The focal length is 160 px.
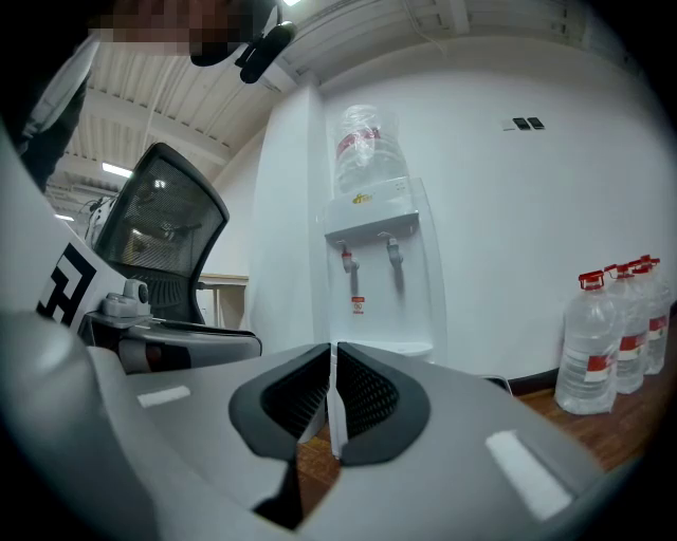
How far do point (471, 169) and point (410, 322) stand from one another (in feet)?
2.662

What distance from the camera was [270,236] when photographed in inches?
34.21

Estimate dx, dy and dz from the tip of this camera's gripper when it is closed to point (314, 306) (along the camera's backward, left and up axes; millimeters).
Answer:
(-565, 103, -126)

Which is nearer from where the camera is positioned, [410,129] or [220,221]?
[220,221]

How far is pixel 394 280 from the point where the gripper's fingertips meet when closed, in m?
0.288

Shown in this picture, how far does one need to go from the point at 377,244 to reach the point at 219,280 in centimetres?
129.8

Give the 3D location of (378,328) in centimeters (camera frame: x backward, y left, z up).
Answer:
(-36.3, -9.1, -15.1)

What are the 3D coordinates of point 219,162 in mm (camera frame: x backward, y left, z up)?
(-2157, 2172, 1866)

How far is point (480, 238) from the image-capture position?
537mm

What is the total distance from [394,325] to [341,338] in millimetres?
139

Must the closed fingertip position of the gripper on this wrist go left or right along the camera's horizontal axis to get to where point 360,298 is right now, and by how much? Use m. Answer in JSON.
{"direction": "right", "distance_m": 0.057}

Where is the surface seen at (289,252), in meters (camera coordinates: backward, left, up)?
(-0.768, 0.253, 0.068)

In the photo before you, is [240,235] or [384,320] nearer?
[384,320]

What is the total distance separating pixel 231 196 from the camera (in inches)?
74.28

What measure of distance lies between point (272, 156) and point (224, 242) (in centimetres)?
128.4

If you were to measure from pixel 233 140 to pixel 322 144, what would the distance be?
2248 mm

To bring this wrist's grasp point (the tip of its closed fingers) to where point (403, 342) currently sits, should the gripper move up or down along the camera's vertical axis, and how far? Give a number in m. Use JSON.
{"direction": "down", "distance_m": 0.121}

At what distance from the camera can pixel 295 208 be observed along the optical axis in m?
0.787

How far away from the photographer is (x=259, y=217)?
0.962m

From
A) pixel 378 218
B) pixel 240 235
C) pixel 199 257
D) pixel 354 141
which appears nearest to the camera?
pixel 378 218

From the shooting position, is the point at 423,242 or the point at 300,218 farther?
the point at 300,218

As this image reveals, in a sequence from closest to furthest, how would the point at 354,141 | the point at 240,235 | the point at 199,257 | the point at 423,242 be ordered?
the point at 423,242, the point at 354,141, the point at 199,257, the point at 240,235

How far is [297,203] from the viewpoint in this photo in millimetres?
785

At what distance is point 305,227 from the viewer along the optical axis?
0.734 m

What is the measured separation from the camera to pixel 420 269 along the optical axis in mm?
328

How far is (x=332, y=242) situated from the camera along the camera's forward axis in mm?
430

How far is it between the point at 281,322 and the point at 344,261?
0.557m
